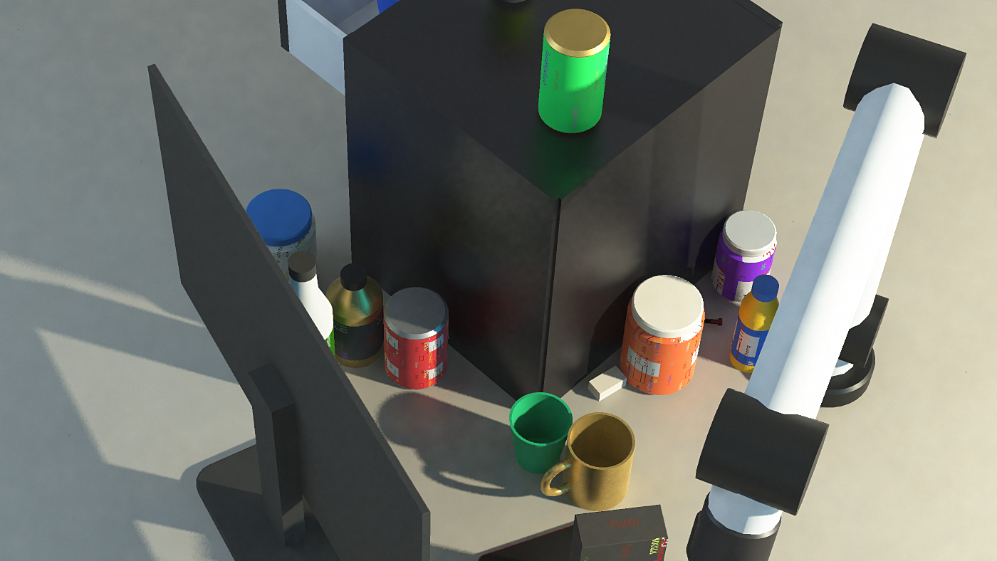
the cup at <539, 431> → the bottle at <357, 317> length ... 0.25 metres.
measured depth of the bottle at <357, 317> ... 2.26 metres.
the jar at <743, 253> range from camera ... 2.34 metres.
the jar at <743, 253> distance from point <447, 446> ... 0.42 metres.
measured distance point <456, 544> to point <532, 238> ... 0.37 metres.
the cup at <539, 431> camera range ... 2.28 metres.
